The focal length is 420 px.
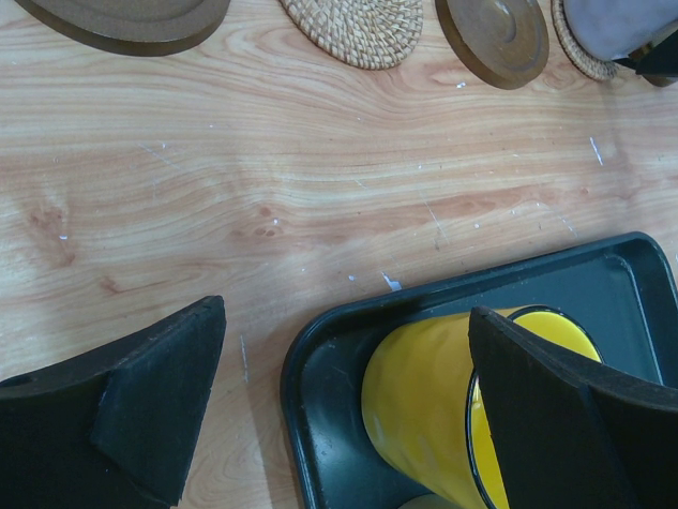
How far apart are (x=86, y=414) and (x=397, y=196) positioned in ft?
0.683

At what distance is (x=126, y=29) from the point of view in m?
0.191

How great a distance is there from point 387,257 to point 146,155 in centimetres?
13.5

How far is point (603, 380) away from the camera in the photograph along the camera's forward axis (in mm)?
80

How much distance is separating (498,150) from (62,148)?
0.875 ft

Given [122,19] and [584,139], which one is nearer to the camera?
[122,19]

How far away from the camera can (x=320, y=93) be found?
0.242 metres

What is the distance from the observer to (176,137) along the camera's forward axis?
0.201 meters

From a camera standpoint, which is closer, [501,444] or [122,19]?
[501,444]

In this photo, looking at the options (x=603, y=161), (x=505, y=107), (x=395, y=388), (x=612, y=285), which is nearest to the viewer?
(x=395, y=388)

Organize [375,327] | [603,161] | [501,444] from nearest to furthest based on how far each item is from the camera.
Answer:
[501,444], [375,327], [603,161]

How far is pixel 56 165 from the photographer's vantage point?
0.176 meters

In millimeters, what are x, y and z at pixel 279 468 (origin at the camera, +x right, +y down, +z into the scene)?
(-28, 101, 194)

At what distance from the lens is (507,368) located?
111 mm

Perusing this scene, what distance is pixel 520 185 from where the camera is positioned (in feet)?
1.005

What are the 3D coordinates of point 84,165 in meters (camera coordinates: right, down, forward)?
(-0.110, -0.038, 0.181)

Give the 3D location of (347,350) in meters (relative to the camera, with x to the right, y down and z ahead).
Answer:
(0.005, 0.051, 0.220)

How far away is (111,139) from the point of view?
0.188 m

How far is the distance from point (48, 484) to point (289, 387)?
12.4cm

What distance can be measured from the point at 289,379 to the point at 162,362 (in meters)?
0.092

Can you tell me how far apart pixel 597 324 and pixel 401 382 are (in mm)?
219

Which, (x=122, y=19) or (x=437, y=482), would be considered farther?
(x=122, y=19)

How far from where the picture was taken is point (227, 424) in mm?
188
